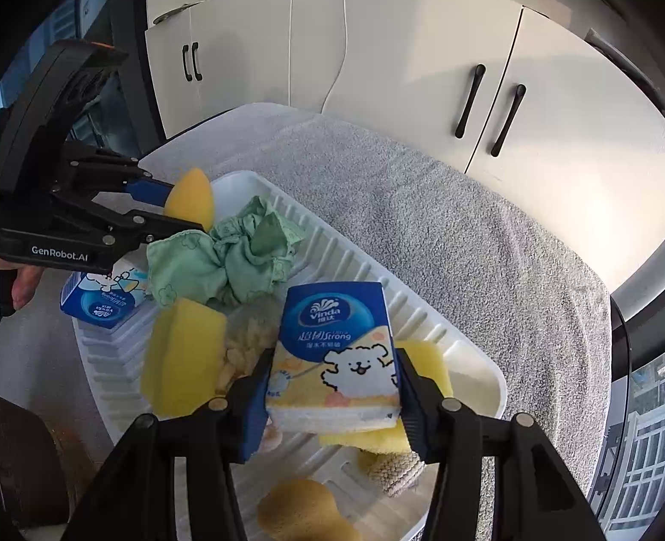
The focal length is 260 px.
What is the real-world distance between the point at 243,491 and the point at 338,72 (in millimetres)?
553

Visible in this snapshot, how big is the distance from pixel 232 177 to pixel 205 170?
0.292 ft

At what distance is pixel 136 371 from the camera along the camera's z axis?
134 mm

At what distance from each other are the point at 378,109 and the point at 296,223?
13.10 inches

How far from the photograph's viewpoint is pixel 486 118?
29.1 cm

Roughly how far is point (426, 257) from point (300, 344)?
0.474ft

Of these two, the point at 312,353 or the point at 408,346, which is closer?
the point at 312,353

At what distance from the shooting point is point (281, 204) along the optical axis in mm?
195

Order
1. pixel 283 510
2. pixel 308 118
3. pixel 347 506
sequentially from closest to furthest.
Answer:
pixel 283 510 → pixel 347 506 → pixel 308 118

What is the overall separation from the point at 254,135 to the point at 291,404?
349 millimetres

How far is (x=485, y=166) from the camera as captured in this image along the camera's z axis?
343 mm

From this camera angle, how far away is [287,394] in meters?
0.089

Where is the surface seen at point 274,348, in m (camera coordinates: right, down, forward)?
(-0.026, 0.035, 0.112)

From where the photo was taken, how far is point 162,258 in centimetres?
12.5

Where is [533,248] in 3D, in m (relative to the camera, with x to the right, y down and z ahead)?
(0.227, -0.029, 0.232)

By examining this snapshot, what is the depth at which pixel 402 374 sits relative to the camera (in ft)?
0.305

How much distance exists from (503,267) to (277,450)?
9.47 inches

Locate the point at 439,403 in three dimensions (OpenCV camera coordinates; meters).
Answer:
(0.036, 0.044, 0.074)

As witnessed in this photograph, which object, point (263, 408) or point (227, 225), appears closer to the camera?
point (263, 408)

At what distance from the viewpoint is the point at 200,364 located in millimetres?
97

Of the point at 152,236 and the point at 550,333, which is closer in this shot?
the point at 152,236

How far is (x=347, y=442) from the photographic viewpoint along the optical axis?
0.100 meters

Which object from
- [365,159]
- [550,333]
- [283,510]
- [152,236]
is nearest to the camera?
[283,510]
